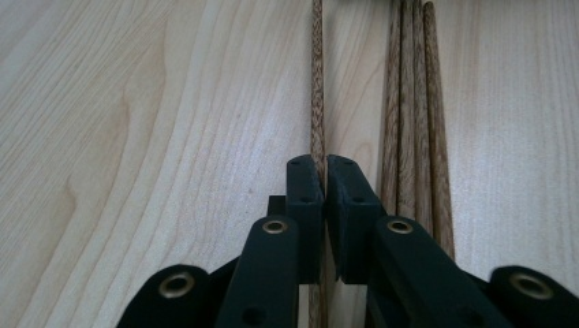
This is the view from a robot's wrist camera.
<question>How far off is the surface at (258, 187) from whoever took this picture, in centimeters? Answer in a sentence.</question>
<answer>The distance from the camera to the surface at (258, 187) is 12.5 cm.</answer>
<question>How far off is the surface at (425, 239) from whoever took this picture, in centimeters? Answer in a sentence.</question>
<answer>The distance from the camera to the surface at (425, 239) is 6.6 cm.</answer>
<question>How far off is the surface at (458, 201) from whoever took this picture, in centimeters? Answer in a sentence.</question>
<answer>The distance from the camera to the surface at (458, 201) is 11.1 cm.</answer>
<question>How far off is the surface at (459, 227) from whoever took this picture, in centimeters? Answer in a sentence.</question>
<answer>The distance from the camera to the surface at (459, 227) is 10.7 cm.</answer>
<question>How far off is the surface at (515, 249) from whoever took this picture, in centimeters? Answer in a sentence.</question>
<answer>The distance from the camera to the surface at (515, 249) is 10.2 cm.</answer>
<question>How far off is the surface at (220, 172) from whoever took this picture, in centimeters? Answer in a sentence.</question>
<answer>The distance from the camera to the surface at (220, 172) is 13.0 cm.</answer>
